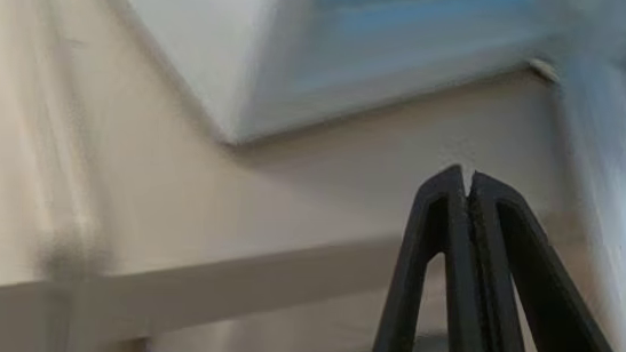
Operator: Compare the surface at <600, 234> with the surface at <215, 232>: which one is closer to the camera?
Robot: surface at <215, 232>
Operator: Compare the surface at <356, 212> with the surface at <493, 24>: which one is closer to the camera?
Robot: surface at <356, 212>
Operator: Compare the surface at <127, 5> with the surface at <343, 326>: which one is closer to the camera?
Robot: surface at <127, 5>
